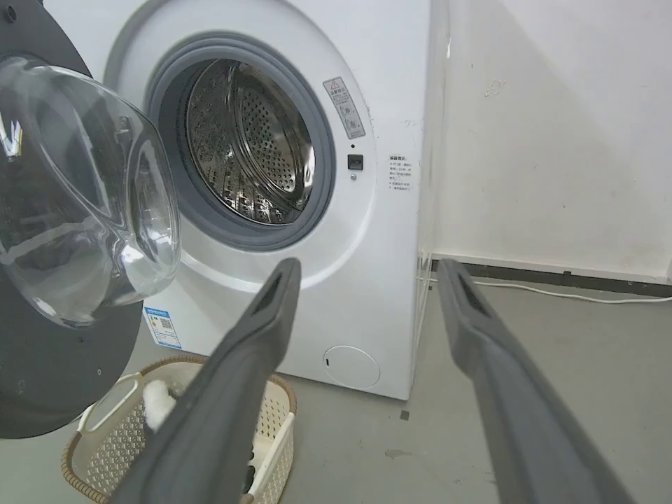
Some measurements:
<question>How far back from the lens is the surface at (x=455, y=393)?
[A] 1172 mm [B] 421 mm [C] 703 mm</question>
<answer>[C]</answer>
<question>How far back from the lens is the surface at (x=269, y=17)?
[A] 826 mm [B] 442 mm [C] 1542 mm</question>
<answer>[B]</answer>
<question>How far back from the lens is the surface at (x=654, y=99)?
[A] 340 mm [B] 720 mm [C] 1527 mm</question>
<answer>[B]</answer>
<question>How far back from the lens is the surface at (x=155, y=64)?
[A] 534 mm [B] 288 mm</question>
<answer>[A]</answer>
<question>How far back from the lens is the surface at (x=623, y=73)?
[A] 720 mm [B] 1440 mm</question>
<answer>[A]</answer>
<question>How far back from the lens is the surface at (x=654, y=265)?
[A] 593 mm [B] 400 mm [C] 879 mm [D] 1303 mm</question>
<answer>[C]</answer>
